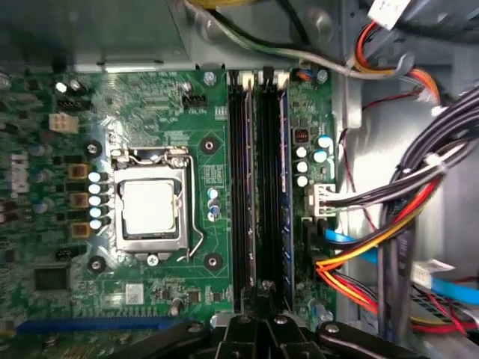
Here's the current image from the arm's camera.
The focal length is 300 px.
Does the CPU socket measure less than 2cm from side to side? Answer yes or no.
No.
